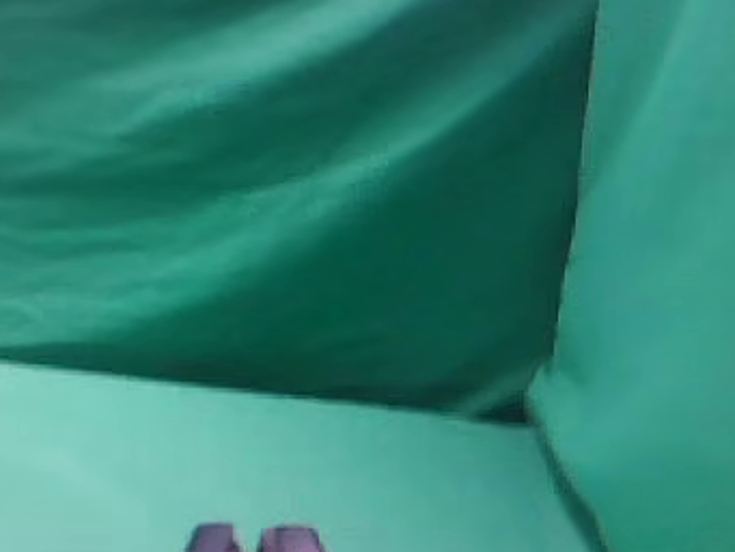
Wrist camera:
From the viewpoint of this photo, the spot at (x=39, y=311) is 657 millimeters away.
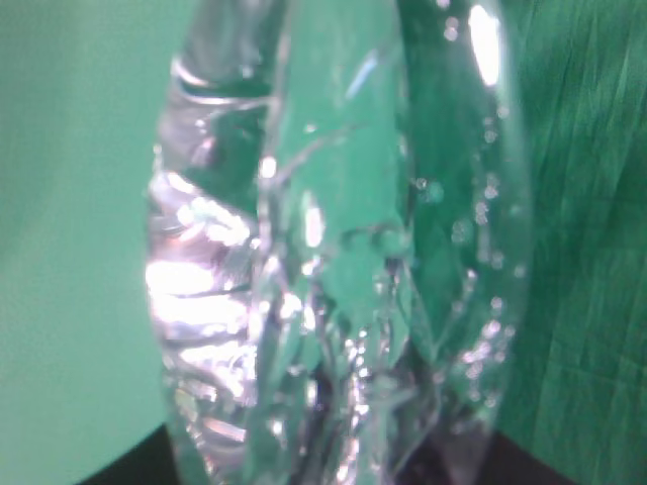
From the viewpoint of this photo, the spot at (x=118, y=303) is 278 millimeters away.
